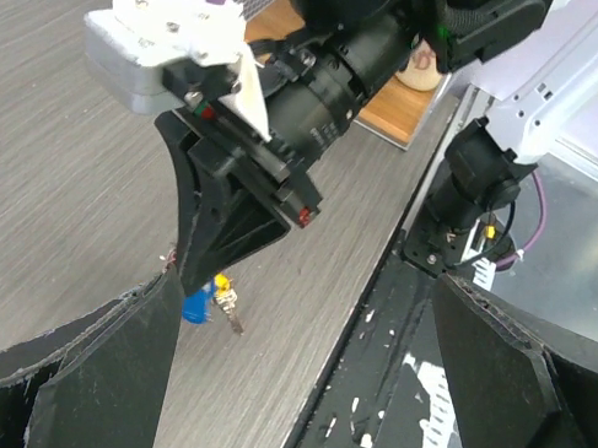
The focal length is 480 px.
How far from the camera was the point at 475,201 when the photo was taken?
0.533m

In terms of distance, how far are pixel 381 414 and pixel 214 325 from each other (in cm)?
17.8

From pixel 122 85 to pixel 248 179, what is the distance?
0.076 meters

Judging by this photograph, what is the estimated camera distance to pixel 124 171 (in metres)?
0.518

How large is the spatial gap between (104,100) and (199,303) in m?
0.333

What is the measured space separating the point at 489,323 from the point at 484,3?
0.642 feet

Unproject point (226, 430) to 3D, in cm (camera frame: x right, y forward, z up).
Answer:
(-6.1, 40.8, -17.4)

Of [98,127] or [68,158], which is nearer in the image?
[68,158]

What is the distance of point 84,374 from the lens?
8.6cm

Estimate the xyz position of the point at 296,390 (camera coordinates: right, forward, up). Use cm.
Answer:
(-0.2, 44.2, -15.3)

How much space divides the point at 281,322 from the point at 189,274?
0.667 feet

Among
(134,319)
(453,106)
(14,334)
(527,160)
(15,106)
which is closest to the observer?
(134,319)

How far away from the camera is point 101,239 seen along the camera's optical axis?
0.469 meters

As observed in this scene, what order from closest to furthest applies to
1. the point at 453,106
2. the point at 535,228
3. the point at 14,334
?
the point at 14,334, the point at 535,228, the point at 453,106

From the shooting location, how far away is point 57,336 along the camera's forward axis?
0.308 ft

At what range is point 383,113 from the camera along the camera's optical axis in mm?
676

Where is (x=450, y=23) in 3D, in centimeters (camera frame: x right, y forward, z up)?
(7.6, 23.9, 10.1)

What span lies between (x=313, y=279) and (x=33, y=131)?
33.1cm

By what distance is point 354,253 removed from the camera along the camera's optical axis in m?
0.545

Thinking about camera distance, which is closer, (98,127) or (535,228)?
(98,127)

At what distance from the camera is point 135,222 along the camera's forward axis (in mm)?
489

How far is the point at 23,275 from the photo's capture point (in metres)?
0.431

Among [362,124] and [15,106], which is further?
[362,124]
